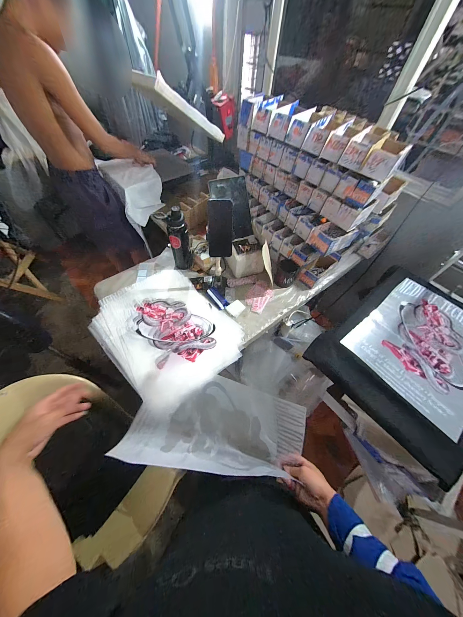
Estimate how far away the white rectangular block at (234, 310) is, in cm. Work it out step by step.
Edge pixels: (229, 315), (241, 302)
True span across the line of sight ≈ 7.5 cm
Span in pixels = √((241 − 229)² + (315 − 302)²) = 18 px
Focal length ≈ 210 px
Distance from the camera = focal length × true span / span in pixels = 210 × 7.5 / 18 = 87.5 cm
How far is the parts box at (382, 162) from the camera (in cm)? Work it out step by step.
Edge pixels: (396, 140), (373, 180)
True span across the line of sight ≈ 16.0 cm
Span in pixels = √((396 − 373)² + (180 − 140)²) = 46 px
Distance from the camera = focal length × true span / span in pixels = 210 × 16.0 / 46 = 73.0 cm
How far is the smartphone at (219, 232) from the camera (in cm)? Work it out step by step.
Edge pixels: (220, 199), (219, 257)
True span across the line of sight ≈ 18.9 cm
Span in pixels = √((220 − 219)² + (257 − 199)²) = 58 px
Distance from the camera = focal length × true span / span in pixels = 210 × 18.9 / 58 = 68.4 cm
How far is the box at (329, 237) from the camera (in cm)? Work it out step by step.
Edge pixels: (307, 239), (354, 239)
True span across the line of sight ≈ 19.0 cm
Span in pixels = 354 − 307 = 47 px
Distance from the camera = focal length × true span / span in pixels = 210 × 19.0 / 47 = 84.9 cm
